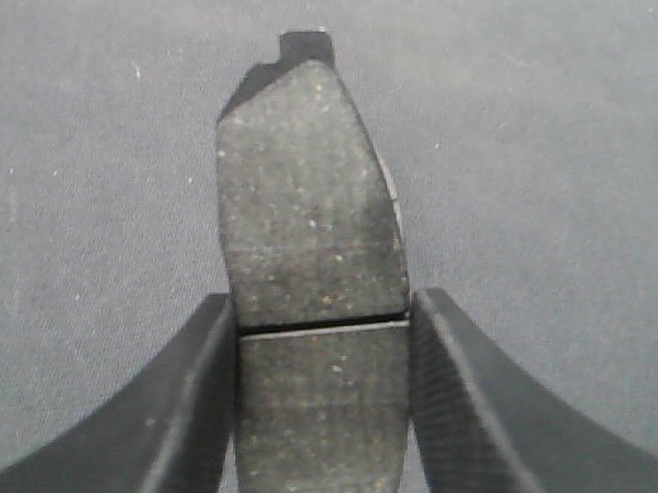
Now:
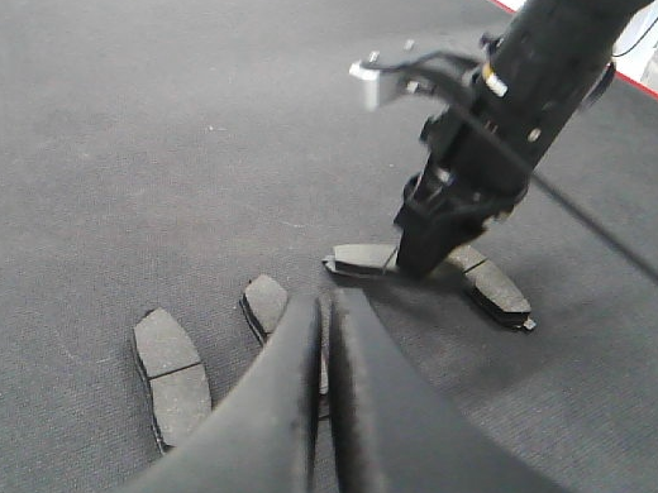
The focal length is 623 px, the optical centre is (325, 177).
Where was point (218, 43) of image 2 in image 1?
out of view
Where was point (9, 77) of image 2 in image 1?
out of view
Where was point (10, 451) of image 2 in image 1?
[196, 241]
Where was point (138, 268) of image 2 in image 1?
[338, 75]
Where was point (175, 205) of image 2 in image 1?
[386, 8]
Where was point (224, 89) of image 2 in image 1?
out of view
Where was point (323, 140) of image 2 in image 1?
out of view
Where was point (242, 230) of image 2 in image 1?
[457, 55]
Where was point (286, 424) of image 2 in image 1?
moved
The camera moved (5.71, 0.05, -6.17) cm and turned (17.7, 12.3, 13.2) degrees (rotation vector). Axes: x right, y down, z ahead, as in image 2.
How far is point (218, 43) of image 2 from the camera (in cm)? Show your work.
Same point in image 1: out of view, so can't triangulate
Estimated depth ≈ 76.2 cm
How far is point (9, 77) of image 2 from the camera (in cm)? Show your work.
Same point in image 1: out of view, so can't triangulate
Estimated depth ≈ 62.2 cm
